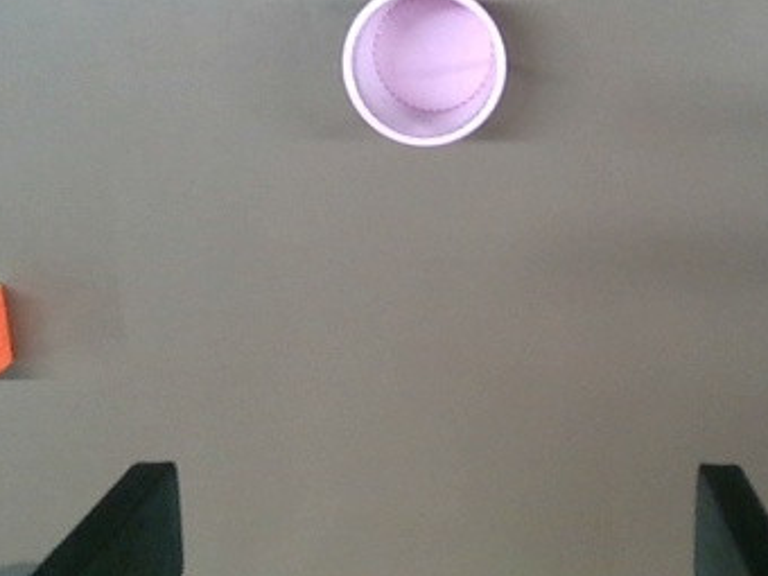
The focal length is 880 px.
The forward offset of the pink cup from the gripper's fingertips along the tool axis is 17in.
In this image, the pink cup sits on the gripper's left.
Pointing the TCP at the pink cup means moving it in the image up.
